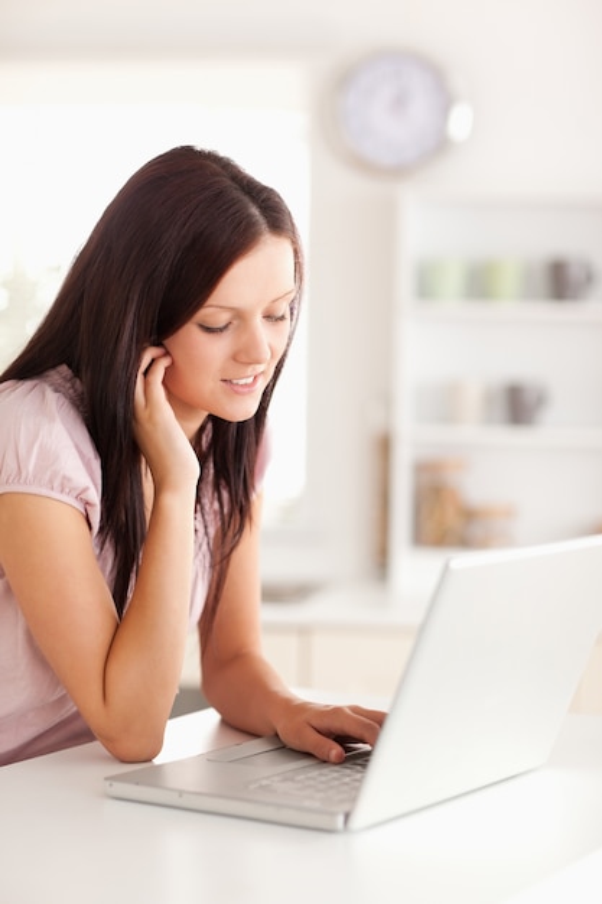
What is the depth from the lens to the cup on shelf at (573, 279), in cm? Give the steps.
Opposite edges: (548, 278), (593, 278)
Real size across the line of sight ≈ 12.5 cm
Apparent size = 593 - 548 = 45 px
Focal length ≈ 1410 px
Distance = focal length * real size / apparent size = 1410 * 12.5 / 45 = 391.7 cm
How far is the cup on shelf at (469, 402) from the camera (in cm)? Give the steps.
Opposite edges: (466, 379), (466, 424)
Real size across the line of sight ≈ 12.4 cm
Apparent size = 424 - 379 = 45 px
Distance = focal length * real size / apparent size = 1410 * 12.4 / 45 = 388.5 cm
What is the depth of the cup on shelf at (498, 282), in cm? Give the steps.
Opposite edges: (479, 278), (523, 278)
Real size across the line of sight ≈ 12.1 cm
Apparent size = 523 - 479 = 44 px
Distance = focal length * real size / apparent size = 1410 * 12.1 / 44 = 387.8 cm
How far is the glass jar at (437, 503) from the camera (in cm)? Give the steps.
Opposite edges: (442, 458), (441, 546)
Real size across the line of sight ≈ 24.6 cm
Apparent size = sqrt((442 - 441)^2 + (546 - 458)^2) = 88 px
Distance = focal length * real size / apparent size = 1410 * 24.6 / 88 = 394.2 cm
